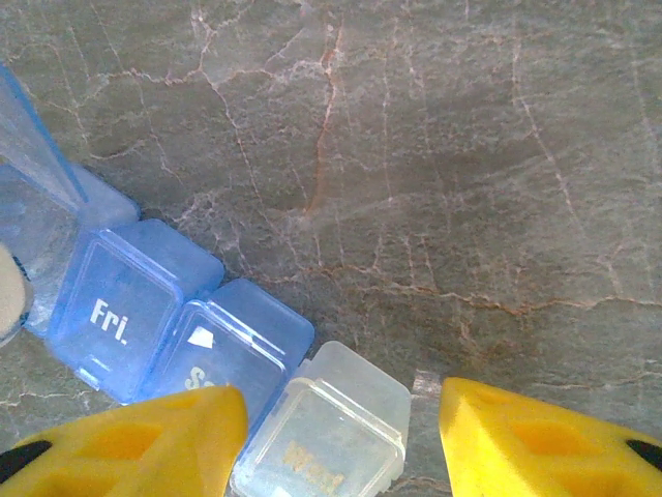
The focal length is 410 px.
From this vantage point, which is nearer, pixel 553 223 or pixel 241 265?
pixel 553 223

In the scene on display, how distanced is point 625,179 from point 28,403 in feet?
0.633

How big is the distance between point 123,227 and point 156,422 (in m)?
0.046

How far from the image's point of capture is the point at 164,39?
0.322ft

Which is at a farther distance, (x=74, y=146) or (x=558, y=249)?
(x=74, y=146)

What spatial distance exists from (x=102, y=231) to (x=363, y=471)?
0.252 ft

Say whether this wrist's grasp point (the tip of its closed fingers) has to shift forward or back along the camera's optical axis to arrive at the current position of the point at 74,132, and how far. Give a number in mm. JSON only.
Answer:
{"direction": "forward", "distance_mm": 18}

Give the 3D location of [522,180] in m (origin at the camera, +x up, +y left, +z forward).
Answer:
(0.014, -0.039, 0.085)

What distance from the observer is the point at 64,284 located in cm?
8.9

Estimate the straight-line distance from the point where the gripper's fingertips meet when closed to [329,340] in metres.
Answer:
0.016

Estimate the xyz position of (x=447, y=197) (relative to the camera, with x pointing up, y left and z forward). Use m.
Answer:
(0.011, -0.025, 0.090)

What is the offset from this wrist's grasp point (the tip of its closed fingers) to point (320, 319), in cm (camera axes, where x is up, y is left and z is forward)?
(1.6, 0.4, 1.2)

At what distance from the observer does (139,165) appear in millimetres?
108

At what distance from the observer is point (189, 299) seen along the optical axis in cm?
9.0

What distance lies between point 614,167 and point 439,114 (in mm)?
36

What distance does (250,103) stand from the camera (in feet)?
0.316

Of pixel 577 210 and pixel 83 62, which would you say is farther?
pixel 83 62

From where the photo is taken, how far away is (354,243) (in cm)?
9.8

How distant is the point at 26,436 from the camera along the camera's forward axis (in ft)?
0.487

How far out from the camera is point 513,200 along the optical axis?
8.6cm

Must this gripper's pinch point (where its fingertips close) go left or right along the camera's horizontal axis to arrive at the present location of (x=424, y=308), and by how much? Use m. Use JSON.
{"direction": "right", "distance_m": 0.021}

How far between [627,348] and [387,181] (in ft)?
0.209

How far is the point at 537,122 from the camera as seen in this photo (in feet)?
0.267

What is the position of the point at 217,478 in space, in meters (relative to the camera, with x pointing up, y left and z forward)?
(-0.047, 0.024, 0.081)

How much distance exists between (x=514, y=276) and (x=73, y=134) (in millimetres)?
121
